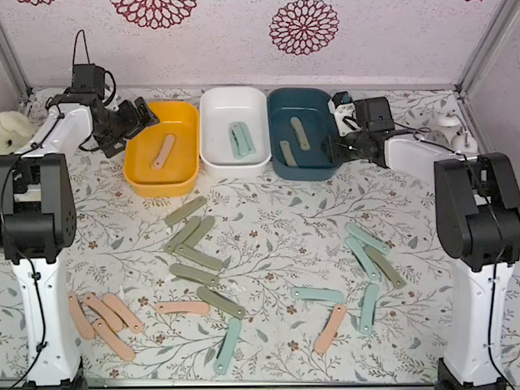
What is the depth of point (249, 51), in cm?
120.2
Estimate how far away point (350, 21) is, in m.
1.135
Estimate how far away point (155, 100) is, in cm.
122.3
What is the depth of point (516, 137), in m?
1.084
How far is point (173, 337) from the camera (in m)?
0.843
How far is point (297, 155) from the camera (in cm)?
109.4
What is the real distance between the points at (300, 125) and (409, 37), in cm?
35.3
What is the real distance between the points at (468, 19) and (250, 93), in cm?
55.2
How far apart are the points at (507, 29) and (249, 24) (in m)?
0.608
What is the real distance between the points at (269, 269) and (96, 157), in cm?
47.9
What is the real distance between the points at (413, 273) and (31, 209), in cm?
71.9
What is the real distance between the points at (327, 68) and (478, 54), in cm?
37.3
